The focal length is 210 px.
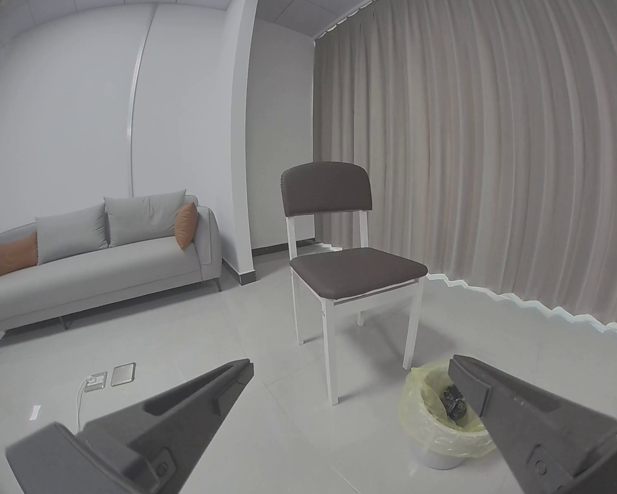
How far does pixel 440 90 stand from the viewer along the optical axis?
1251 mm

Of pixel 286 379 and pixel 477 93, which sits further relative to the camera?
pixel 477 93

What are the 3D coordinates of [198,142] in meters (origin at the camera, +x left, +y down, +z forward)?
(1.072, -0.983, 1.866)

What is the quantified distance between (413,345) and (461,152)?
136.0 cm

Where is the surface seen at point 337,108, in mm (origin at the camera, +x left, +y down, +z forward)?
(-286, -1599, 2209)

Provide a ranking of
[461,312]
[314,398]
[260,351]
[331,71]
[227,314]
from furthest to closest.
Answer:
1. [331,71]
2. [227,314]
3. [461,312]
4. [260,351]
5. [314,398]

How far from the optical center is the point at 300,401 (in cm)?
65.1

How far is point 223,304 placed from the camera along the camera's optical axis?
4.648ft

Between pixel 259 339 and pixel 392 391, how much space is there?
677 millimetres

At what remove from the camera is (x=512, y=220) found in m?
0.996

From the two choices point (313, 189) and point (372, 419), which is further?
point (313, 189)

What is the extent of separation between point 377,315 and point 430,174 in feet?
3.979

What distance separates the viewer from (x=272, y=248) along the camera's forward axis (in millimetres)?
2623

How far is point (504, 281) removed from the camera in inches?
42.86

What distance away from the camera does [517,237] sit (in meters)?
1.004

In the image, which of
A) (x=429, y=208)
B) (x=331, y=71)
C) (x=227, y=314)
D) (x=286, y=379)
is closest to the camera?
(x=286, y=379)

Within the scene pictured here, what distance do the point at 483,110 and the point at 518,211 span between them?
2.466 feet

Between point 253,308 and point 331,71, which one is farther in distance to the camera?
point 331,71

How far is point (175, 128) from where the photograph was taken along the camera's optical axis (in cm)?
172.3

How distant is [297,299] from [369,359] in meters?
0.405

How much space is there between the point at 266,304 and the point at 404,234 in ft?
4.281

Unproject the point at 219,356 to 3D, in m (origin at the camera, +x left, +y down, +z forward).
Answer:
(0.430, 0.497, 0.912)

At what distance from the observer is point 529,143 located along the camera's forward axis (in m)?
0.850
